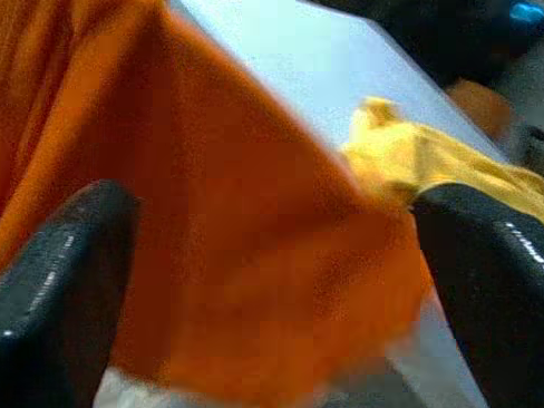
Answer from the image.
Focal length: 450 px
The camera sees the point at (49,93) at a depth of 12.4cm.
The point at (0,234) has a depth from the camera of 12.8cm.
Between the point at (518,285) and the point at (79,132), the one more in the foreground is the point at (518,285).
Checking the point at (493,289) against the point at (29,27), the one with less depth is the point at (493,289).
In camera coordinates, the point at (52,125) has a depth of 12.4cm.
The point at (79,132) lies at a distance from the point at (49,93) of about 1.4cm.
